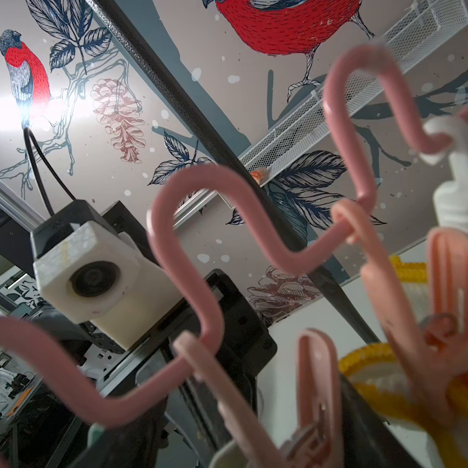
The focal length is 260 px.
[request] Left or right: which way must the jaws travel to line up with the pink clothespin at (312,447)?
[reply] It's right for the pink clothespin at (312,447).
